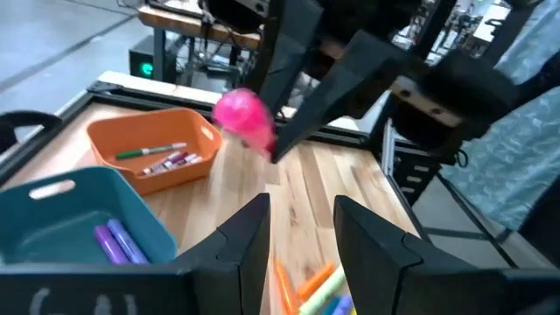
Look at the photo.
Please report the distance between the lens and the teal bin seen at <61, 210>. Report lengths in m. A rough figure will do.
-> 0.4 m
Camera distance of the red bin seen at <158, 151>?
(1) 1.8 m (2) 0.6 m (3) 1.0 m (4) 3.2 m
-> 2
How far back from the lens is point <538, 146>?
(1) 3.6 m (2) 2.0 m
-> 2
